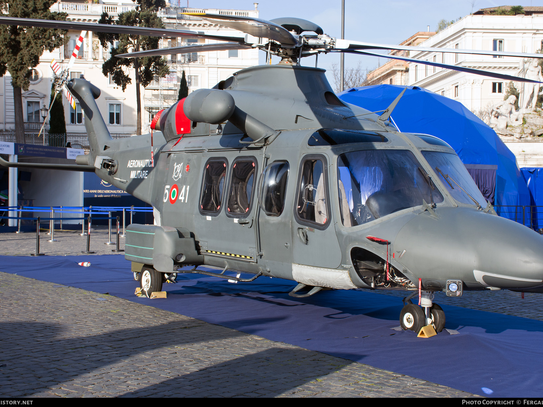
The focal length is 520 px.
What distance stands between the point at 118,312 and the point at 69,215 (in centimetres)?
2218

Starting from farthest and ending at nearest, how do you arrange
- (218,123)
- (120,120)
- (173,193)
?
(120,120)
(173,193)
(218,123)

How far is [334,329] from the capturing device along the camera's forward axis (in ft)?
22.8

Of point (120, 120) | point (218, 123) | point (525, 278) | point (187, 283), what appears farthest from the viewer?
point (120, 120)

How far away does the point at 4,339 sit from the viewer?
248 inches

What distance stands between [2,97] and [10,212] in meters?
36.4

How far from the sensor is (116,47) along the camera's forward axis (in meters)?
41.6

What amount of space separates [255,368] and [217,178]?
367 centimetres

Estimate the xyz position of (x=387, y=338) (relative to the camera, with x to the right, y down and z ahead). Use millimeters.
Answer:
(1426, 1660, 6382)

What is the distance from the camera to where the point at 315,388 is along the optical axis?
182 inches

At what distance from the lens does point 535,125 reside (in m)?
37.0

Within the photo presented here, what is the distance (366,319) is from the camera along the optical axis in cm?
747

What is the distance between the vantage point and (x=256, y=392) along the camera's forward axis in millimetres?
4522

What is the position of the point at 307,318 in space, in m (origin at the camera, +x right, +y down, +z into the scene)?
(0.53, 1.68, 7.53)

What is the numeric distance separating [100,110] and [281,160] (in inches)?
2093

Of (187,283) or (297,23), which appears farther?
(187,283)

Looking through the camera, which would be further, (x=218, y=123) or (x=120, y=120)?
(x=120, y=120)

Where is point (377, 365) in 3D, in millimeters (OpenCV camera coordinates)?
(1093, 1668, 5321)

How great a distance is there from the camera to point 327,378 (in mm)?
4898

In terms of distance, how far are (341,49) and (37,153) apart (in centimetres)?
1949

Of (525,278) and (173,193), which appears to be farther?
(173,193)

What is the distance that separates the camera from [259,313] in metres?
7.97

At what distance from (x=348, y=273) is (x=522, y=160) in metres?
31.7
